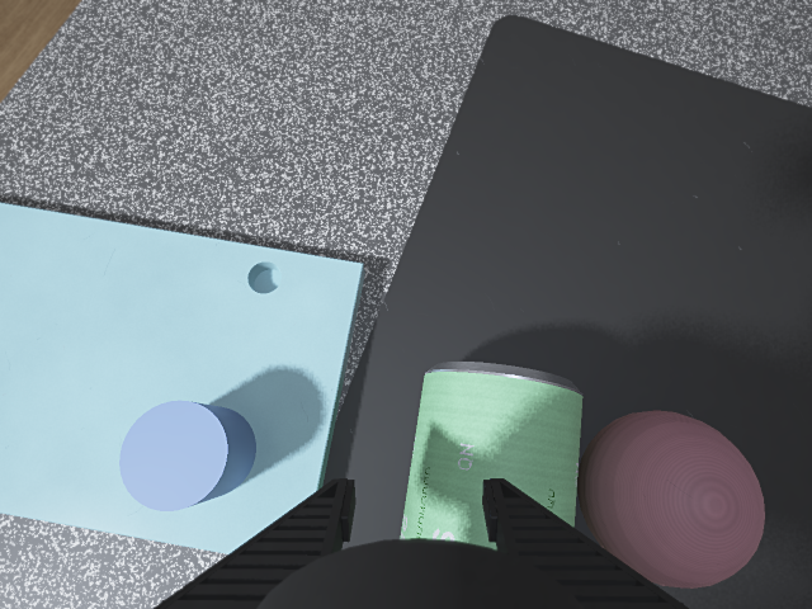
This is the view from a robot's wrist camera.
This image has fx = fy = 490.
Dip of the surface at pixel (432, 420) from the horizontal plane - 61°
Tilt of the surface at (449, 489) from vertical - 53°
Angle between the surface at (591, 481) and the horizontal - 79°
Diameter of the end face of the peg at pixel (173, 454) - 4 cm
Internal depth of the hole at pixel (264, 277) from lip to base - 1 cm
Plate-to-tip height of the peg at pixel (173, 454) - 4 cm
